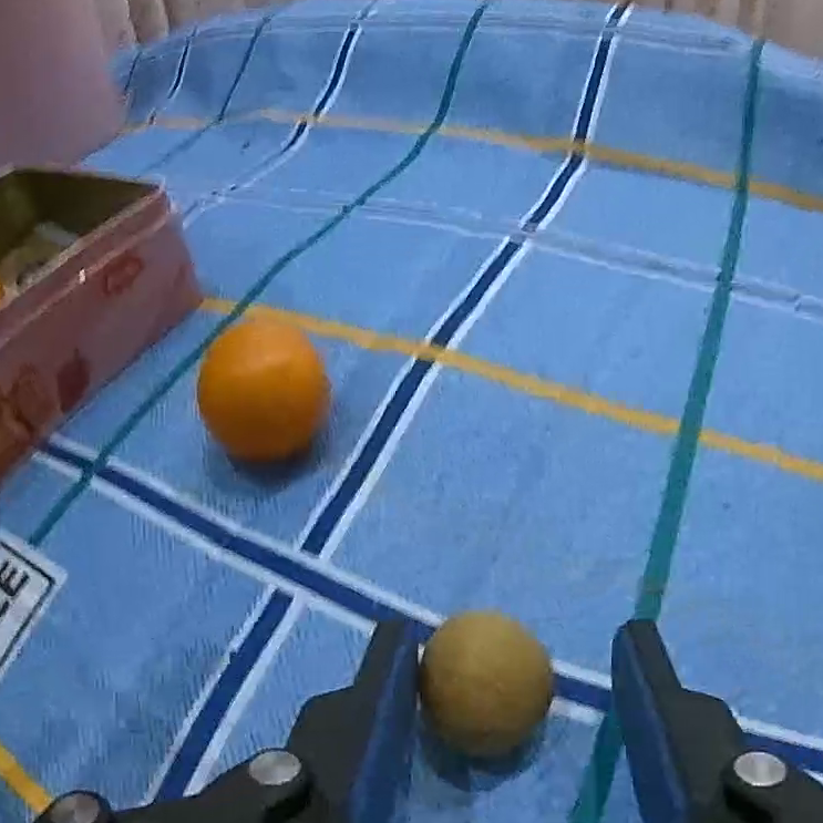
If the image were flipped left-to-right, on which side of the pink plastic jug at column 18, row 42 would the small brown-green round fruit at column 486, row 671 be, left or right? left
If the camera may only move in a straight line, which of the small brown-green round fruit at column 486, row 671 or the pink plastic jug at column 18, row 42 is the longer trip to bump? the pink plastic jug
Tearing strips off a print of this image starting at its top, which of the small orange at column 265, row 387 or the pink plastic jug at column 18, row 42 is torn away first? the pink plastic jug
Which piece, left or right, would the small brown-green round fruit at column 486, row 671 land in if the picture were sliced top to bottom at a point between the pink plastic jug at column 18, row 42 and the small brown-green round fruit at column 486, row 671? right
